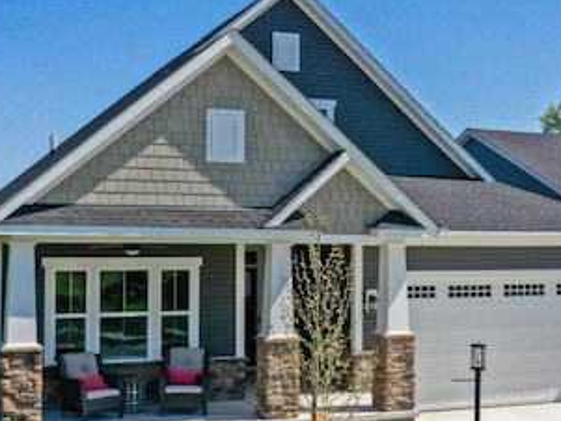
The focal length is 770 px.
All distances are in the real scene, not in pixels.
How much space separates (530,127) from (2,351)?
45.3 metres

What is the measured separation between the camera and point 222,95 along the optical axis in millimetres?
12268

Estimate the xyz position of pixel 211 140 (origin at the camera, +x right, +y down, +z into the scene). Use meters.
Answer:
(-1.09, -1.11, 12.21)

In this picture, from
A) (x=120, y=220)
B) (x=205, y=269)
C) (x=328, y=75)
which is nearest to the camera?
(x=120, y=220)

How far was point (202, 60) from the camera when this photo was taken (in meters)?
12.0

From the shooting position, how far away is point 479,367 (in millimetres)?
10965

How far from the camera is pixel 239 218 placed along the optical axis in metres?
11.9

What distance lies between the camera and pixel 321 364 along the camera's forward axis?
788cm

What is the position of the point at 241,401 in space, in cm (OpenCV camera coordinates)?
(-68, 334, 1343)

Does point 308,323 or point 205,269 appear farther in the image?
point 205,269

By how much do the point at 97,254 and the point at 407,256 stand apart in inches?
227

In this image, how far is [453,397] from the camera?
15029 millimetres

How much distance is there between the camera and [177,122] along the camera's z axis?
1200 centimetres

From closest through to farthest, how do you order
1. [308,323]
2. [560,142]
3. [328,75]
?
[308,323] < [328,75] < [560,142]

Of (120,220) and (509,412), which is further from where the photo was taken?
(509,412)

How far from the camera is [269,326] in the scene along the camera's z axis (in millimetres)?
11975

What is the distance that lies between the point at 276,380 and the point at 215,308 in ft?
8.88

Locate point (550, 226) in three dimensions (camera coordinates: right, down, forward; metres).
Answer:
(5.55, 0.33, 15.65)

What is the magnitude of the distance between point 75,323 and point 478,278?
7685 millimetres

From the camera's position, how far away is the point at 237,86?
12333 millimetres

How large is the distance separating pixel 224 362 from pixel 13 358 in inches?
154

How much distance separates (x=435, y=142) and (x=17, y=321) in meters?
11.4
